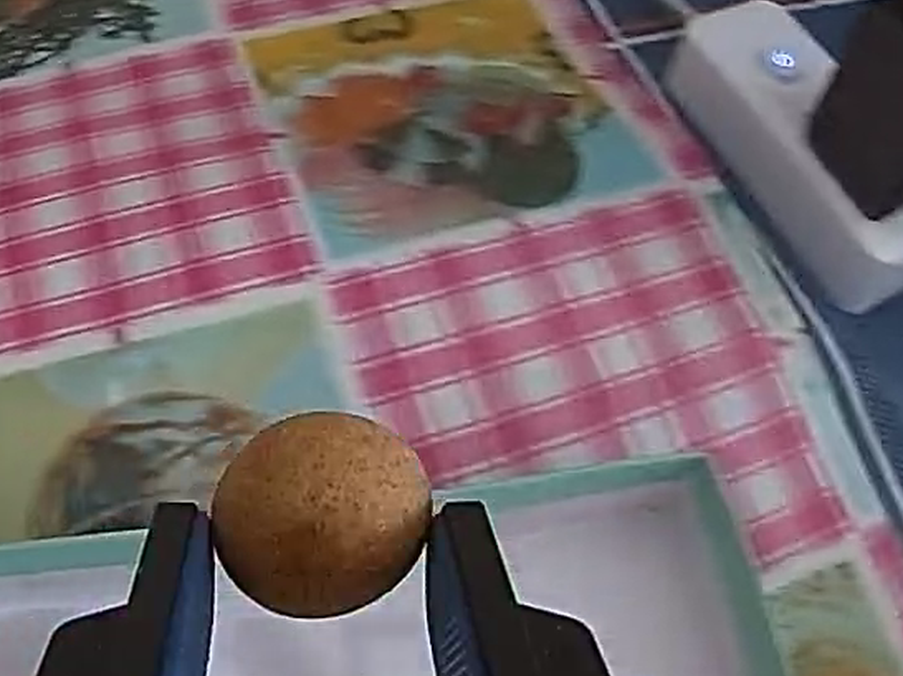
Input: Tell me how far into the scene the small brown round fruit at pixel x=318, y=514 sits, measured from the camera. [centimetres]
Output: Looks like 11.3 cm.
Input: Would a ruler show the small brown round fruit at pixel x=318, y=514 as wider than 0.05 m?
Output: No
